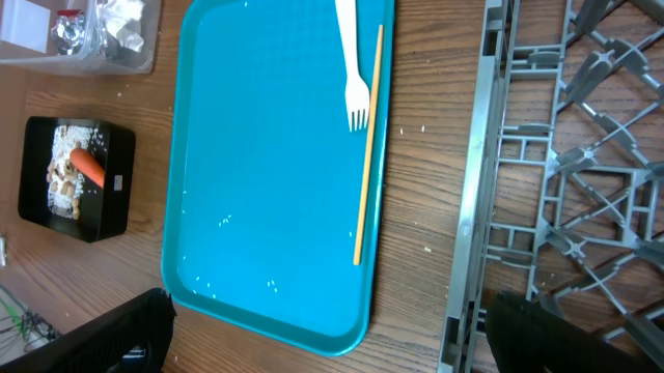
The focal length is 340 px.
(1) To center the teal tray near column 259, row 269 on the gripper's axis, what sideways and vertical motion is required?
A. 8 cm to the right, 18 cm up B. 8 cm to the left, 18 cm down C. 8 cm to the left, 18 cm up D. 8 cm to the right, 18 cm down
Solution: B. 8 cm to the left, 18 cm down
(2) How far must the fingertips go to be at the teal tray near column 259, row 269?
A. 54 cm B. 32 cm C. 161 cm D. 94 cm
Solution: B. 32 cm
